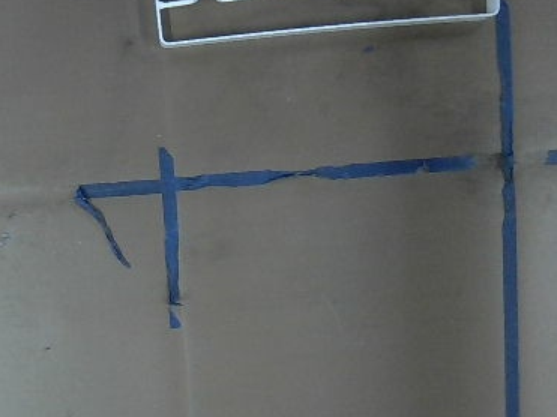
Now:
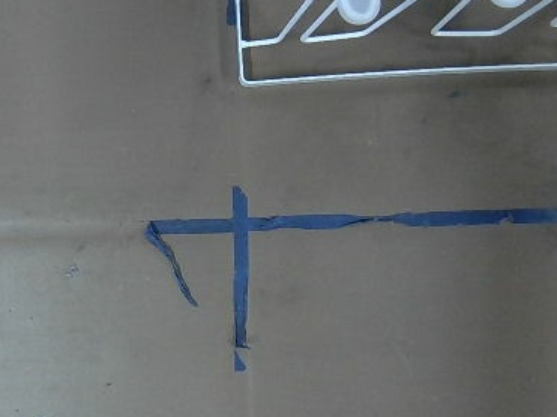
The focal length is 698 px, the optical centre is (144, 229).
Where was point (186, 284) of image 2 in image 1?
[118, 246]
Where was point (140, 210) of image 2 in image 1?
[68, 175]
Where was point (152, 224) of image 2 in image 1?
[81, 188]
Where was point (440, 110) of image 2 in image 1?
[355, 64]
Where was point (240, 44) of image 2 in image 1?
[158, 5]
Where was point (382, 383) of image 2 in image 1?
[310, 331]
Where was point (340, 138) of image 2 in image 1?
[260, 96]
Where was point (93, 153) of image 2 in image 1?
[19, 121]
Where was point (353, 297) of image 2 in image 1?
[280, 250]
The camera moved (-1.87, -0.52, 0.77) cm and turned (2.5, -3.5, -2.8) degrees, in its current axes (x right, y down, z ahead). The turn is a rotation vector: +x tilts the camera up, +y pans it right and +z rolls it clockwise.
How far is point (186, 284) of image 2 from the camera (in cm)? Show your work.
Same point in image 1: (118, 246)
Lens distortion: small
Without the rotation = (118, 246) rotated by (-2.5, 3.5, 2.8) degrees = (159, 276)
Parallax in x = 159 - 186 = -27 px
Pixels from centre = 159 - 144 = 15 px
Depth = (focal length * move right - pixels from centre * move ahead) / parallax = (698 * (-1.87) - 15 * 0.77) / (-27) = (-1305.26 - 11.55) / (-27) = -1316.81 / (-27) = 48.8 cm
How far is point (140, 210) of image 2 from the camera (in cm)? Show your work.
Same point in image 1: (68, 175)
Lens distortion: small
Without the rotation = (68, 175) rotated by (-2.5, 3.5, 2.8) degrees = (113, 203)
Parallax in x = 113 - 140 = -27 px
Pixels from centre = 113 - 144 = -31 px
Depth = (focal length * move right - pixels from centre * move ahead) / parallax = (698 * (-1.87) - (-31) * 0.77) / (-27) = (-1305.26 - (-23.87)) / (-27) = -1281.39 / (-27) = 47.5 cm
